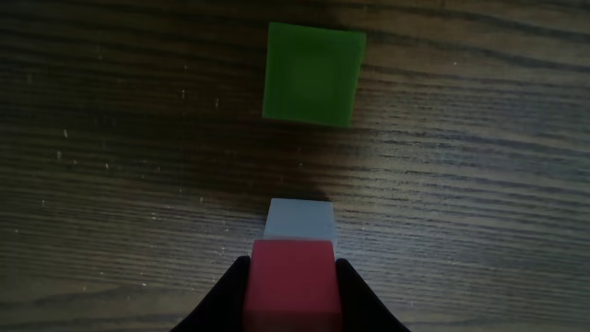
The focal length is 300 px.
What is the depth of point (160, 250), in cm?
14.1
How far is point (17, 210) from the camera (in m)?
0.136
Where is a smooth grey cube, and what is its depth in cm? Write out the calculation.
Position in the image: (301, 221)
Edge pixels: (267, 215), (334, 225)
Span in pixels = sqrt((334 - 267)**2 + (225 - 215)**2) = 68 px
Real span ~ 2.6 cm
Distance from the camera = focal length * real span / span in pixels = 300 * 2.6 / 68 = 11.5 cm
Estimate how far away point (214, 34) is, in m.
0.104
